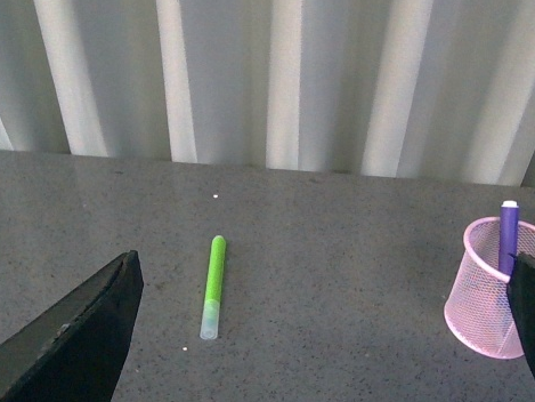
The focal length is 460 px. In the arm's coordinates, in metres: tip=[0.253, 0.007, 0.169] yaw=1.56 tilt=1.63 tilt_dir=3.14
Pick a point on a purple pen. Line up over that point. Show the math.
Purple pen: at (509, 211)
Where the gripper would land: below the picture
Error right in the picture ≈ 0.203 m
Error up in the picture ≈ 0.272 m
Picture right, in the arm's axes = (cos(yaw), sin(yaw)) = (cos(1.56), sin(1.56)) = (0.011, 1.000)
Picture up, in the arm's axes = (-sin(yaw), cos(yaw)) = (-1.000, 0.011)
Move = error right · picture right + error up · picture up = 0.203 · (0.011, 1.000) + 0.272 · (-1.000, 0.011) = (-0.270, 0.206) m
Target = tip + move = (0.253, 0.007) + (-0.270, 0.206) = (-0.017, 0.213) m
Distance to move = √((-0.270)² + 0.206²) = 0.340 m
Lined up already (within 0.02 m)? 0.340 ≥ 0.02, so no
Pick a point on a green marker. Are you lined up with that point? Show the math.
Green marker: at (212, 303)
Where the gripper would land: below the picture
Error right in the picture ≈ -0.067 m
Error up in the picture ≈ 0.256 m
Picture right, in the arm's axes = (cos(yaw), sin(yaw)) = (cos(1.56), sin(1.56)) = (0.011, 1.000)
Picture up, in the arm's axes = (-sin(yaw), cos(yaw)) = (-1.000, 0.011)
Move = error right · picture right + error up · picture up = -0.067 · (0.011, 1.000) + 0.256 · (-1.000, 0.011) = (-0.257, -0.064) m
Target = tip + move = (0.253, 0.007) + (-0.257, -0.064) = (-0.004, -0.057) m
Distance to move = √((-0.257)² + (-0.064)²) = 0.265 m
Lined up (within 0.02 m)? 0.265 ≥ 0.02, so no
